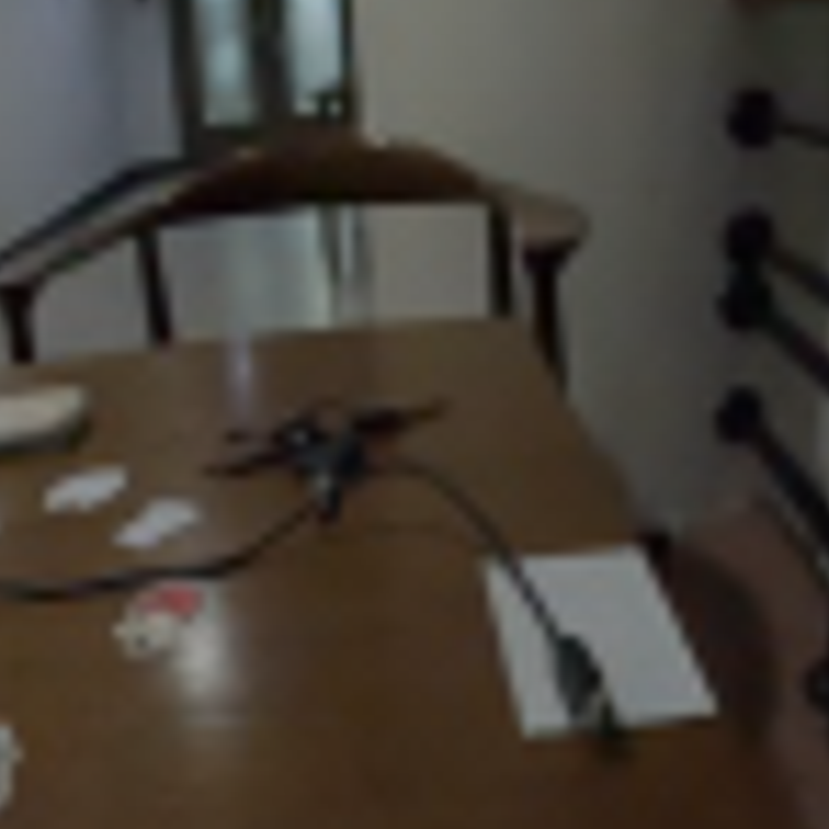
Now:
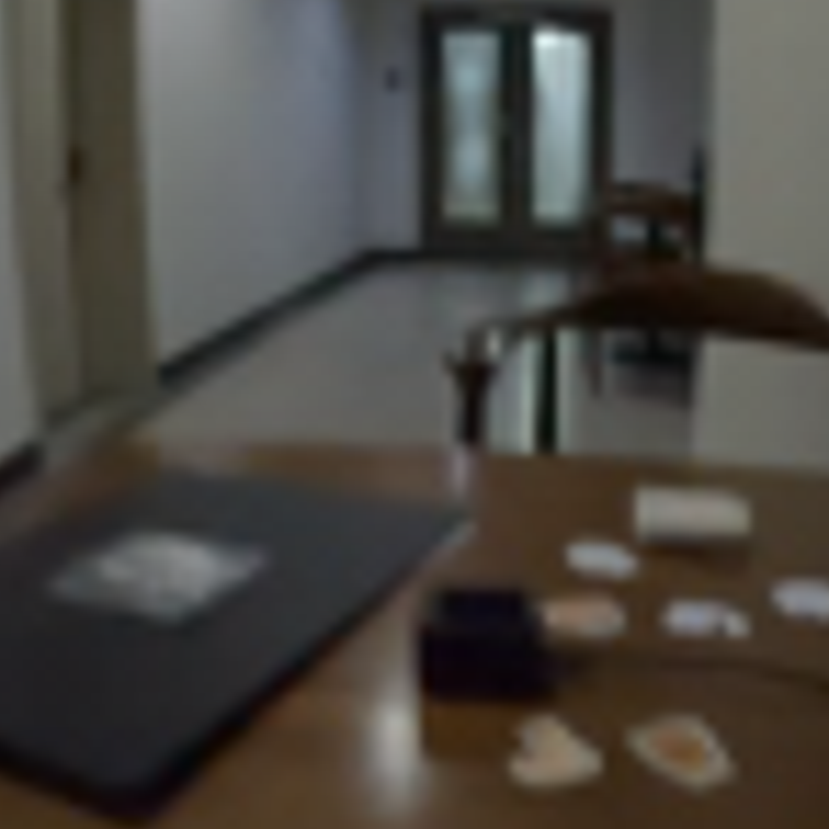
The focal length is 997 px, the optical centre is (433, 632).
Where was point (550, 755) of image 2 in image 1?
out of view
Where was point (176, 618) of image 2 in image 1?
out of view
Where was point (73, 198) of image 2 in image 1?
out of view
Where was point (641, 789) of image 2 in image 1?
out of view
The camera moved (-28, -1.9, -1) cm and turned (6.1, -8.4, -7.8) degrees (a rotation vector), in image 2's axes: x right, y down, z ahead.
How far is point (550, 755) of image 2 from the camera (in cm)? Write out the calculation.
Same point in image 1: out of view, so can't triangulate
Estimated depth ≈ 36.4 cm
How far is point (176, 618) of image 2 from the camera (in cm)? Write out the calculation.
Same point in image 1: out of view, so can't triangulate
Estimated depth ≈ 43.6 cm
